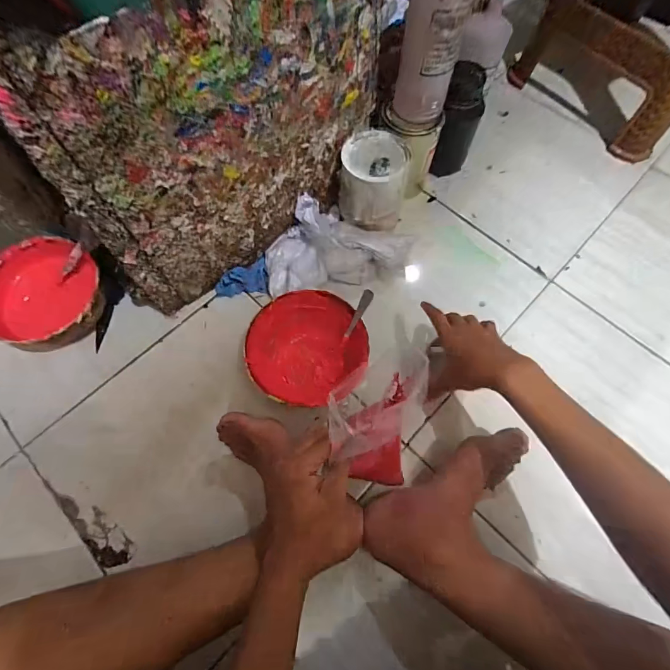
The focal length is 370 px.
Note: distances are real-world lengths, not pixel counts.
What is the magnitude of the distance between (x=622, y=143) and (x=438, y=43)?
1.783 ft

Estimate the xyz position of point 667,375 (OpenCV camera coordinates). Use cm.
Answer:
(51.1, 6.3, 56.2)

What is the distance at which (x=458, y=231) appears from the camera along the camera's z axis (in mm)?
685

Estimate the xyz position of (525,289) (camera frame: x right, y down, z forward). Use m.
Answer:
(0.335, -0.079, 0.641)

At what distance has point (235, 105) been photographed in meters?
0.401

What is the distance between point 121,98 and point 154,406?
412 millimetres

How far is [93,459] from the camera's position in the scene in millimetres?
529

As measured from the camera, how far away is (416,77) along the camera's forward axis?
0.540 meters

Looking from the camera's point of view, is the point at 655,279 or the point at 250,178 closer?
the point at 250,178

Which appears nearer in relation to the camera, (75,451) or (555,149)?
(75,451)

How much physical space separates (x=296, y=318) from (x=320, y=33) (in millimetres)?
345

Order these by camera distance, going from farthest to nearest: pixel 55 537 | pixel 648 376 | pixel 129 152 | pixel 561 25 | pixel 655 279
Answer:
pixel 561 25 > pixel 655 279 > pixel 648 376 > pixel 55 537 > pixel 129 152

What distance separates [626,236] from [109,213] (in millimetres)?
854

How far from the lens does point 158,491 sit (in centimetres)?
51.7

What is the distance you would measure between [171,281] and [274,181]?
0.216 m

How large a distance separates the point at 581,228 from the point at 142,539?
91.0 cm

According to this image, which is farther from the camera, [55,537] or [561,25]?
[561,25]

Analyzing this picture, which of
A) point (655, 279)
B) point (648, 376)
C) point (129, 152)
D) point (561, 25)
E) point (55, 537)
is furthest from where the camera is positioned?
point (561, 25)

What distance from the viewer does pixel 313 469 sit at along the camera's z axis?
35.0cm

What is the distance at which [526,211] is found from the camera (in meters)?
0.734

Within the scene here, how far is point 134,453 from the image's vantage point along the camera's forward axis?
0.537 meters

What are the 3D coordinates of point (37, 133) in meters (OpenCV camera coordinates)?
(-0.247, -0.167, 0.304)

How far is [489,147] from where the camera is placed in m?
0.793
